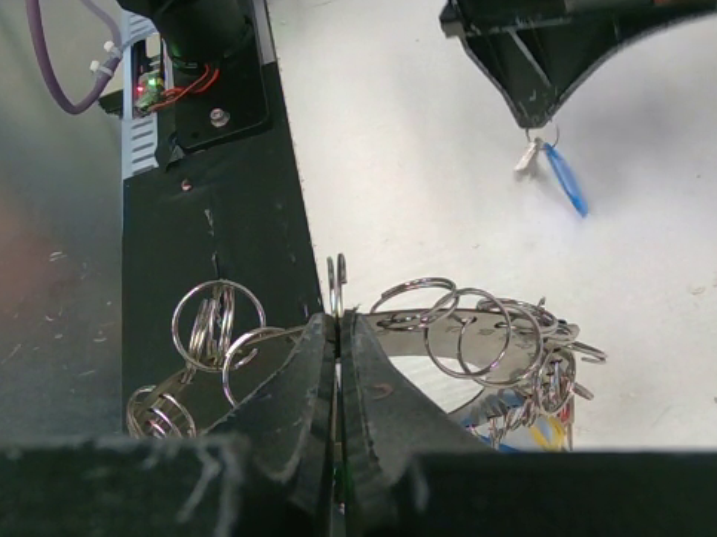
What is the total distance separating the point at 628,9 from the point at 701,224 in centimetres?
16.4

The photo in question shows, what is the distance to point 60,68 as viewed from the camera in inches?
21.15

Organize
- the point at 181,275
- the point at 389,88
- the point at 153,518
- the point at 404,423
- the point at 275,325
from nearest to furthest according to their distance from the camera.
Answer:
the point at 153,518, the point at 404,423, the point at 275,325, the point at 181,275, the point at 389,88

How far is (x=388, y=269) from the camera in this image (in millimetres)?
371

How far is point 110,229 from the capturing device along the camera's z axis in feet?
1.43

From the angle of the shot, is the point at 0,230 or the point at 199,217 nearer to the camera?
the point at 199,217

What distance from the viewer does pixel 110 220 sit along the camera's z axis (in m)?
0.44

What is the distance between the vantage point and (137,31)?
1.756 feet

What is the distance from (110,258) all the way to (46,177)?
108 millimetres

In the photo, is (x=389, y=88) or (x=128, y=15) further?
(x=128, y=15)

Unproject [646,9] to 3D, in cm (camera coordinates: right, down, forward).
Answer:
(9.8, -8.8, 21.5)

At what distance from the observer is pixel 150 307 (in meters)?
0.40

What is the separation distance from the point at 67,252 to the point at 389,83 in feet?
0.82

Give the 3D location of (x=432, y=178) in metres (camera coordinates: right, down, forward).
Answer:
(0.045, -0.055, 0.392)

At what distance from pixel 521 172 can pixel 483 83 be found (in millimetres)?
76

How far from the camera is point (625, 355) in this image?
316mm

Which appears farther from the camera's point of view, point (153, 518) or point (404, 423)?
point (404, 423)

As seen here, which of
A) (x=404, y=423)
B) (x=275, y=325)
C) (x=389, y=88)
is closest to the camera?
(x=404, y=423)

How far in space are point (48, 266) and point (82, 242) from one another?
28 millimetres

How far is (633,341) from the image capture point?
0.32 metres

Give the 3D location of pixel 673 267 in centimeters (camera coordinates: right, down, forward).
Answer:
(16.1, 0.0, 33.1)

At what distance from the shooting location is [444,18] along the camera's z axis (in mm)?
241

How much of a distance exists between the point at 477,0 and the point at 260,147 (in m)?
0.23
